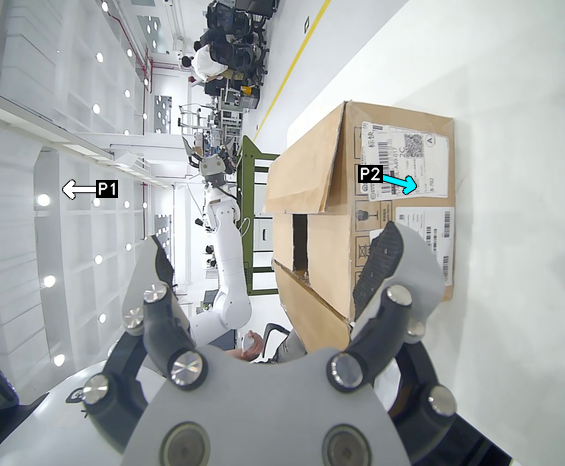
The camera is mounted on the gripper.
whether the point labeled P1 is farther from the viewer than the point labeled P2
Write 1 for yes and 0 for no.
1

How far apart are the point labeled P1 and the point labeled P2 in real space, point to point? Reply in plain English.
Somewhere around 6.25 meters.

